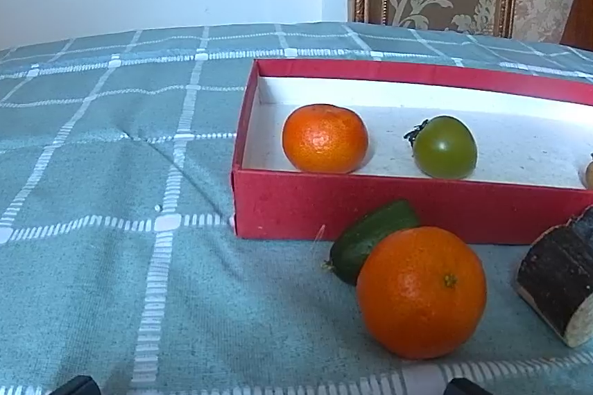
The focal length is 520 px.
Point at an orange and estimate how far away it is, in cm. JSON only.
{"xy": [419, 283], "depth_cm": 15.0}
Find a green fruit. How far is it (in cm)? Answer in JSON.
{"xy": [443, 143], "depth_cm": 25.3}
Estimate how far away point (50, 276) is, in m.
0.204
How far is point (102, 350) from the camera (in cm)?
17.1
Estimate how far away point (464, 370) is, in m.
0.159
